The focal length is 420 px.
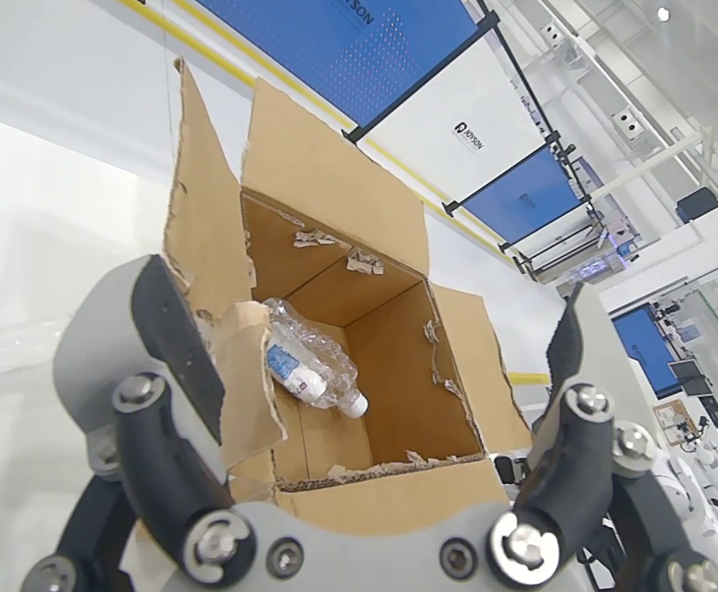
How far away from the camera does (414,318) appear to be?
550mm

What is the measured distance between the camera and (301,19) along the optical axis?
199.0cm

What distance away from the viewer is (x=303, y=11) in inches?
76.87

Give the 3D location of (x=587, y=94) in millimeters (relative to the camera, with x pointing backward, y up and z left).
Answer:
(-5754, 2985, -3388)

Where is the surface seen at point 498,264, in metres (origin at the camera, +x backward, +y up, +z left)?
(-4.546, 0.358, -1.559)

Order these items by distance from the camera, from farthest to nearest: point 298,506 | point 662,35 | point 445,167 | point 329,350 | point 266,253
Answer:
point 662,35 > point 445,167 > point 329,350 > point 266,253 > point 298,506

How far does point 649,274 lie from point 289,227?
6.274m

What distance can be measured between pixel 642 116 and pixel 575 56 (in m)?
1.295

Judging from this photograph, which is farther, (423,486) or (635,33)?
(635,33)

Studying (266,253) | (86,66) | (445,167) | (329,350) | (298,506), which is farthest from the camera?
(445,167)

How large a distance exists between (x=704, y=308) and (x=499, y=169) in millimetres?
4841

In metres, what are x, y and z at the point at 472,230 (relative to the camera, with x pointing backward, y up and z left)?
(-4.147, 0.671, -1.162)

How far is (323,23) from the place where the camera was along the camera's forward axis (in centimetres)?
203.4

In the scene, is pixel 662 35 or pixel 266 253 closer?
pixel 266 253

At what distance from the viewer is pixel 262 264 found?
0.429 m

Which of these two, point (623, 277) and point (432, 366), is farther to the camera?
point (623, 277)

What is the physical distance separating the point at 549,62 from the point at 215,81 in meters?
5.722

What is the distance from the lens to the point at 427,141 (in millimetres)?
3021

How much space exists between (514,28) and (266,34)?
197.91 inches

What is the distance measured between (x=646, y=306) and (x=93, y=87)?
6577mm

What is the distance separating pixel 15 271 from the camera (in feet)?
1.091

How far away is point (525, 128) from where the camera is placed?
10.162 ft

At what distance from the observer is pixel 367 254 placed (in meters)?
0.467
